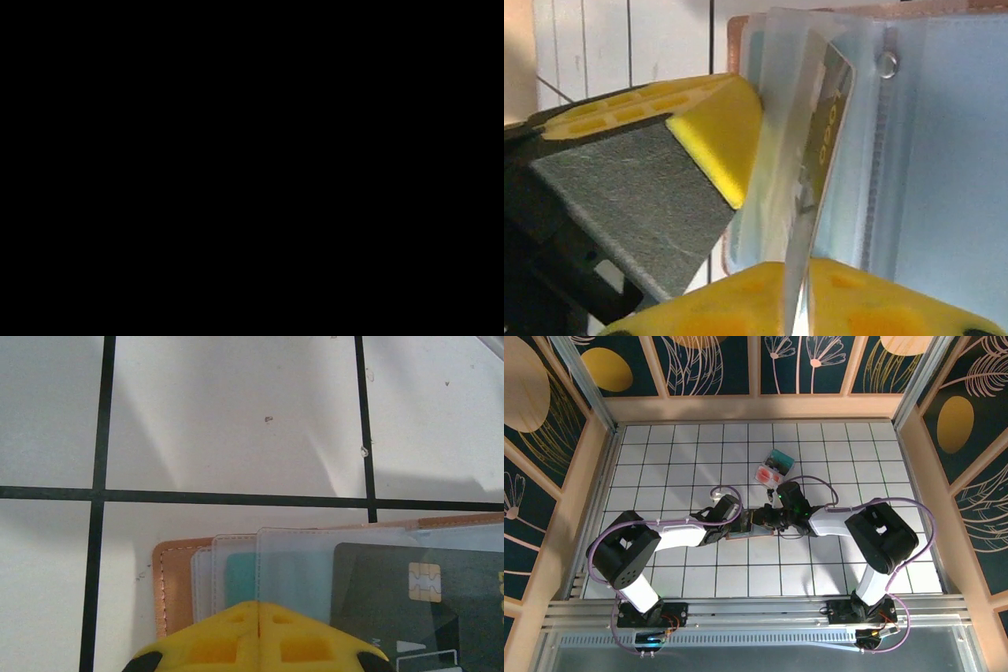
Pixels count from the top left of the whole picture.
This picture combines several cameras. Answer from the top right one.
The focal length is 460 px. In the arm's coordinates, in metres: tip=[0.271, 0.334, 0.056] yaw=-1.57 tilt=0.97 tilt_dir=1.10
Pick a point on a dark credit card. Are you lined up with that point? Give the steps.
Dark credit card: pixel (825, 140)
Going straight down, the gripper lands at: (922, 238)
Offset right in the image ≈ -0.021 m
Offset up in the image ≈ 0.025 m
Image right, in the arm's axes = (cos(yaw), sin(yaw)) = (cos(-1.57), sin(-1.57)) = (0.001, -1.000)
Image up, in the arm's axes = (-sin(yaw), cos(yaw)) = (1.000, 0.001)
Move = offset right · image right + offset up · image up = -0.021 · (0.001, -1.000) + 0.025 · (1.000, 0.001) = (0.025, 0.021) m
New position = tip + move = (0.271, 0.334) + (0.025, 0.021) = (0.296, 0.355) m
Distance to move = √(0.025² + 0.021²) = 0.033 m
Lined up (within 0.02 m)? 0.033 ≥ 0.02, so no
